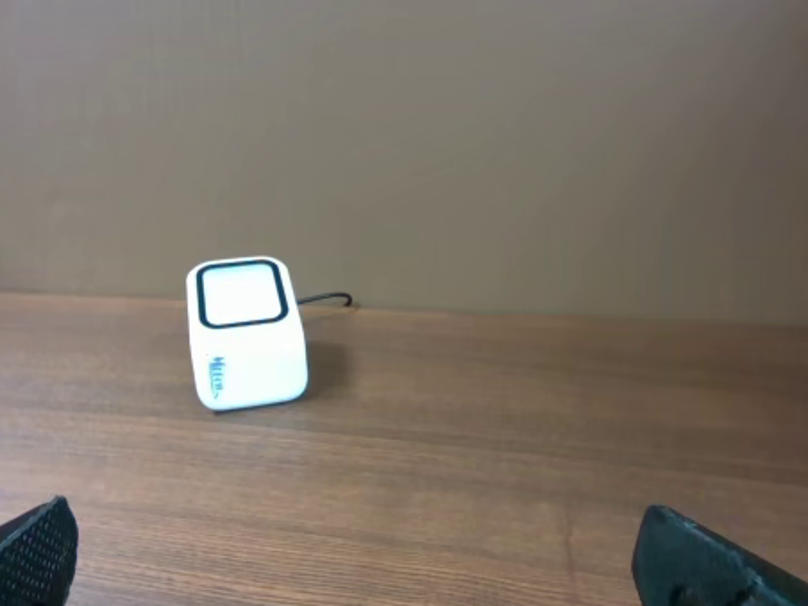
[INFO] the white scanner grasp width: 88 mm
